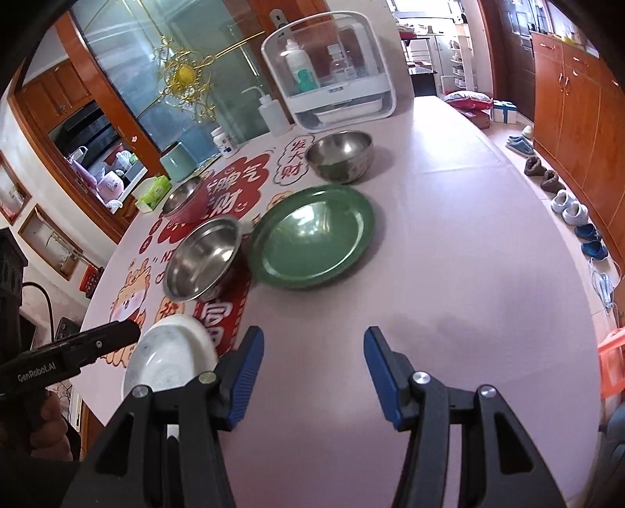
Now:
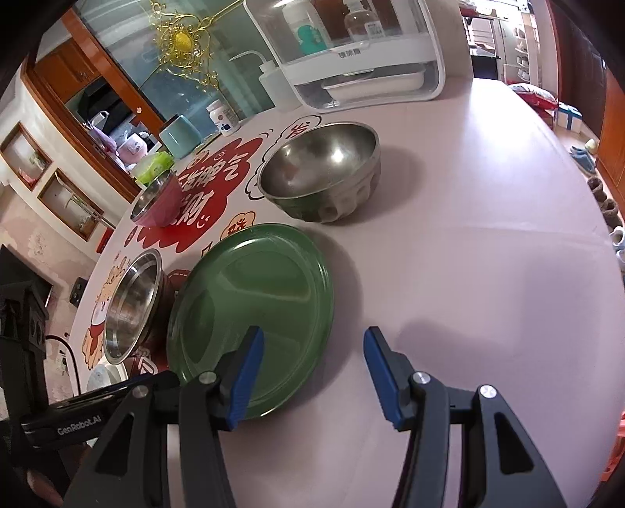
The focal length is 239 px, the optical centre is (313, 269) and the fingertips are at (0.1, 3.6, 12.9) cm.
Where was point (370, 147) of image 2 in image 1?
[368, 142]
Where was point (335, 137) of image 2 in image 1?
[347, 138]
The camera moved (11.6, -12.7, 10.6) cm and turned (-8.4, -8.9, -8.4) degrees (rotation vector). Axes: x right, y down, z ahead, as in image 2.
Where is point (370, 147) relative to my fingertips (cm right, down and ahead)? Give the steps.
Same point in image 1: (368, 142)
Lens distortion: too large to triangulate
Depth ~ 18.1 cm
Right of the camera ~ 4.9 cm
Down from the camera ~ -10.4 cm
From the fingertips = (right, down, depth) - fingertips = (4.9, -10.4, 18.1) - (0.1, 3.6, 12.9) = (4.8, -14.0, 5.2) cm
If I closed now, would that point be between the fingertips? no
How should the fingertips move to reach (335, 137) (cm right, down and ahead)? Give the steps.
Same point in image 1: (347, 138)
Lens distortion: too large to triangulate
Depth ~ 20.3 cm
Right of the camera ~ 2.1 cm
Down from the camera ~ -12.5 cm
From the fingertips = (right, down, depth) - fingertips = (2.1, -12.5, 20.3) - (0.1, 3.6, 12.9) = (2.0, -16.1, 7.4) cm
If I closed now, would that point be between the fingertips? no
